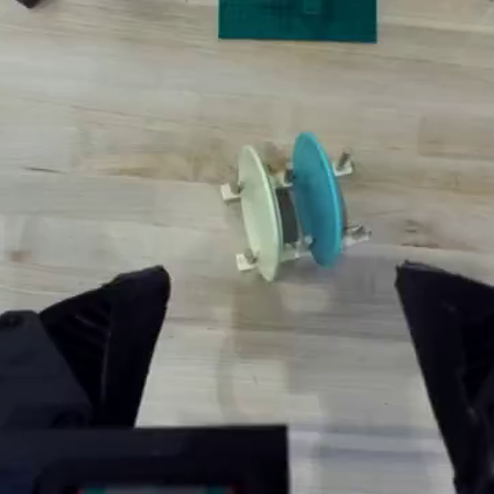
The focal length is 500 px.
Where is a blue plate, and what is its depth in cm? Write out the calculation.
Position in the image: (314, 191)
Opposite edges: (301, 133), (333, 262)
Span in pixels = √((333 - 301)² + (262 - 133)²) = 133 px
True span ≈ 10.9 cm
Depth = focal length × true span / span in pixels = 500 × 10.9 / 133 = 41.0 cm
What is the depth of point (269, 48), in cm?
50.5
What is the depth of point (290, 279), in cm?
47.9
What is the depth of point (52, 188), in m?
0.481
